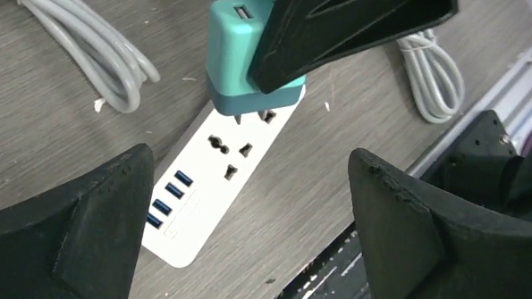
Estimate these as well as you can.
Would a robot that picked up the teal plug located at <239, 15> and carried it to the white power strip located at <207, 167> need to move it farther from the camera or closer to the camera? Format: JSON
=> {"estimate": "farther"}
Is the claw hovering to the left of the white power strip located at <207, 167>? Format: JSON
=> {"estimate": false}
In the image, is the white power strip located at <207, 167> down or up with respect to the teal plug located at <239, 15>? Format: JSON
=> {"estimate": "down"}
